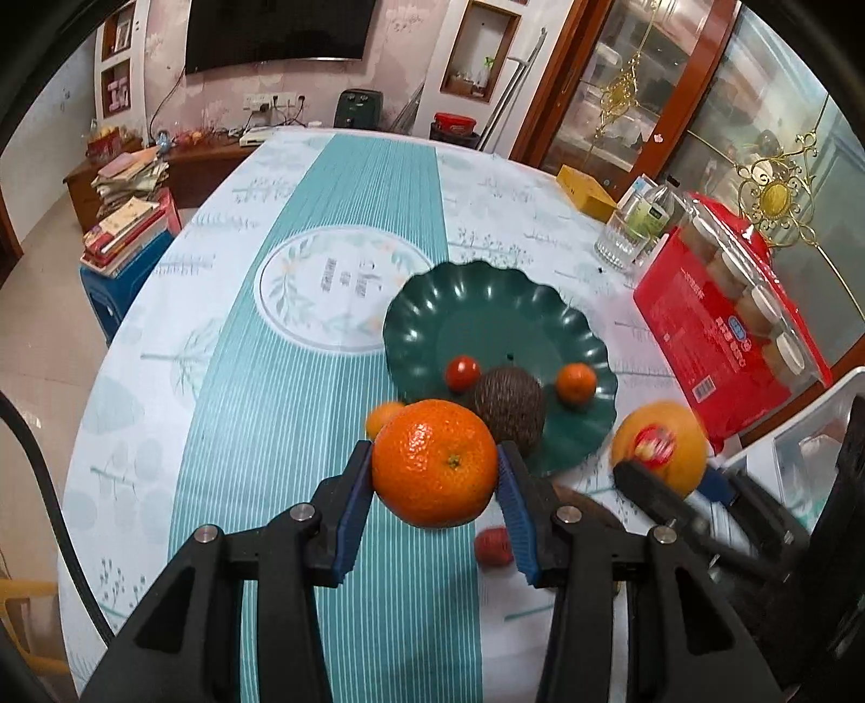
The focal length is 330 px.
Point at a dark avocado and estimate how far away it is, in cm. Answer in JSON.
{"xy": [506, 399], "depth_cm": 23.0}
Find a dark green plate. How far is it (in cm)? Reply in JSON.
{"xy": [487, 313], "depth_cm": 35.0}
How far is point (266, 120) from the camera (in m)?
1.36
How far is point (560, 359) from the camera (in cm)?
33.9
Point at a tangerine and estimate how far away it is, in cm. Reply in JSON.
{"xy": [433, 455], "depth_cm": 10.2}
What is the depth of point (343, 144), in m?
0.56
